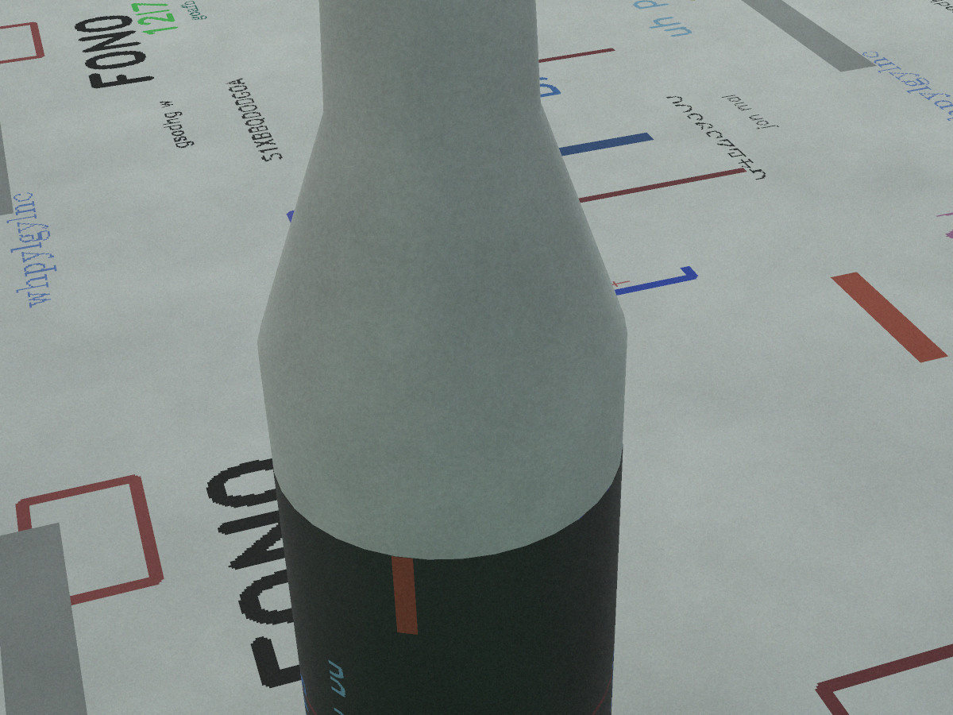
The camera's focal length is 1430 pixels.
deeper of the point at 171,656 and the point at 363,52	The point at 171,656
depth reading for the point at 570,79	26 inches
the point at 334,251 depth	8 inches
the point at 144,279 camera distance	20 inches
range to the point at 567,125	24 inches
